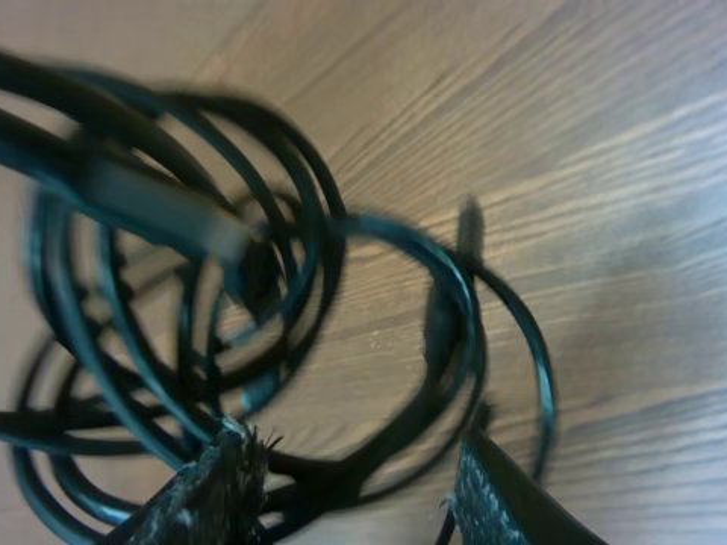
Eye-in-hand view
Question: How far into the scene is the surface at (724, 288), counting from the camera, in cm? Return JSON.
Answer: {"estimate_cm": 28.0}

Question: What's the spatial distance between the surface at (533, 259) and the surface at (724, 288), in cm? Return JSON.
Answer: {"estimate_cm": 11.7}

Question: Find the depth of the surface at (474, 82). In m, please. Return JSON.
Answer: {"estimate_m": 0.403}

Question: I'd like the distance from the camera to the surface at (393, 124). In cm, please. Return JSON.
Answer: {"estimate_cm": 46.4}

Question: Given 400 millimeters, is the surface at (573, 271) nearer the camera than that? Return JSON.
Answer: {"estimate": true}

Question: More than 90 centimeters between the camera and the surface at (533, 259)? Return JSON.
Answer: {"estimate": false}

